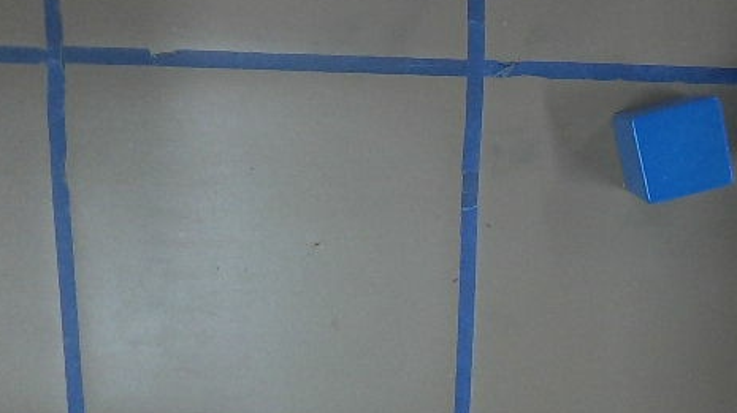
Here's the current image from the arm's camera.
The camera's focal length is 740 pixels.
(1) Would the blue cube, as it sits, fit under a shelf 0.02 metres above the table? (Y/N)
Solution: N.
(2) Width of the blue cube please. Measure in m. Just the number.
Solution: 0.061
